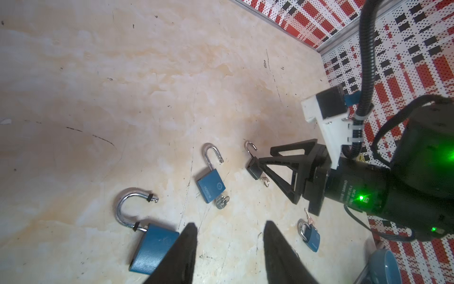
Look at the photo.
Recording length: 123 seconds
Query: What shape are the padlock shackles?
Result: Curved, like a hook
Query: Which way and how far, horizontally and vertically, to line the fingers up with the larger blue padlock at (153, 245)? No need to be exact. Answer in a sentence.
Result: Move 9 cm left and 9 cm down to align with the larger blue padlock at (153, 245).
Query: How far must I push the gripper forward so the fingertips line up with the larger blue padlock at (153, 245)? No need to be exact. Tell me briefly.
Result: Roughly 5 cm.
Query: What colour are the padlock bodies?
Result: The padlock bodies are blue.
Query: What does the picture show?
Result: Several open padlocks lie on a pale, mottled surface, with a black robot gripper reaching in from the right and red-and-white patterned material behind it.
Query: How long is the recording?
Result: 123 seconds
